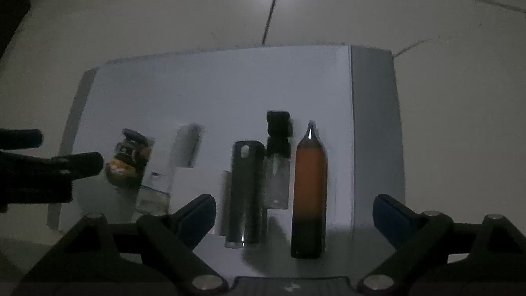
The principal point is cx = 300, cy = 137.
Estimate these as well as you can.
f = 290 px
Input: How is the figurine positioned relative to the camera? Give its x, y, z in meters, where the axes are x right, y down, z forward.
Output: (-0.183, 0.026, 0.273)
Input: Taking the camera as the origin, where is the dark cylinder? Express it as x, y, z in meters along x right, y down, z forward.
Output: (-0.048, 0.049, 0.250)
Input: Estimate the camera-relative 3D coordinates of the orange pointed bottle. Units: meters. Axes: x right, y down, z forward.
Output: (0.009, 0.048, 0.247)
